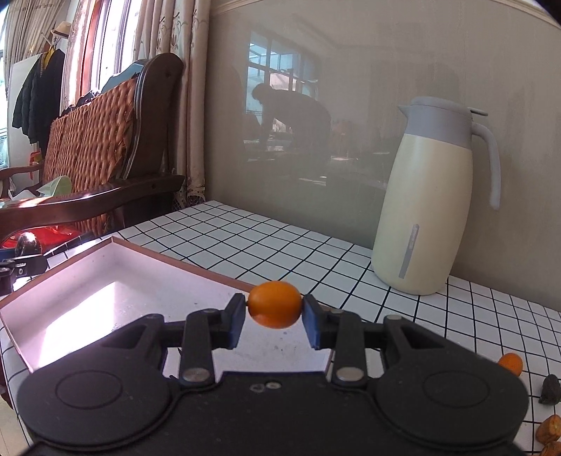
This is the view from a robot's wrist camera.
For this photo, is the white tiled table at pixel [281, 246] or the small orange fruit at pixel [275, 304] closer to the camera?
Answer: the small orange fruit
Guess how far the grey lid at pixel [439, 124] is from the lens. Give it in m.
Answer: about 0.256 m
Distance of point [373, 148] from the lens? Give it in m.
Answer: about 0.436 m
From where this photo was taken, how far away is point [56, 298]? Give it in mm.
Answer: about 243 mm
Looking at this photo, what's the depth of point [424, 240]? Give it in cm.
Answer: about 30.0 cm
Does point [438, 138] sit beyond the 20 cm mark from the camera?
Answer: yep
